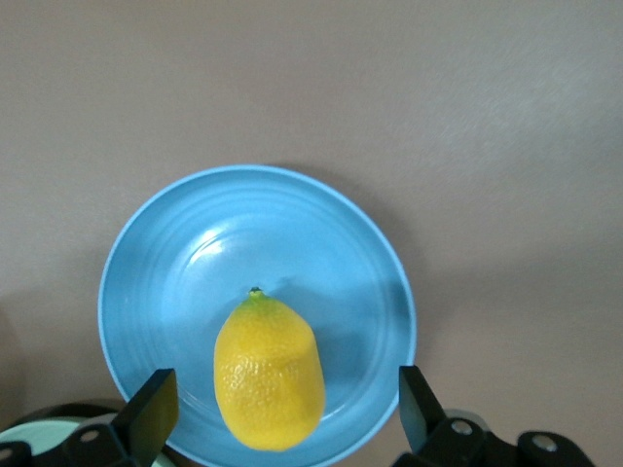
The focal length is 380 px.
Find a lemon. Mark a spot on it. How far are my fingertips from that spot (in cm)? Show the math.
Where the fingertips would meet: pixel (288, 372), depth ≈ 16.4 cm
Lemon: pixel (269, 383), depth ≈ 19.3 cm
Forward = object depth - fingertip depth = 19.3 - 16.4 = 2.9 cm
Right of the fingertips ≈ -1.2 cm
Down from the fingertips ≈ 1.7 cm
Straight-line distance = √(forward² + right² + down²) = √(2.9² + (-1.2)² + 1.7²) = 3.6 cm
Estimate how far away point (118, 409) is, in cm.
27.6
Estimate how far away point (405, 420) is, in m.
0.14
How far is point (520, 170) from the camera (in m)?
0.22
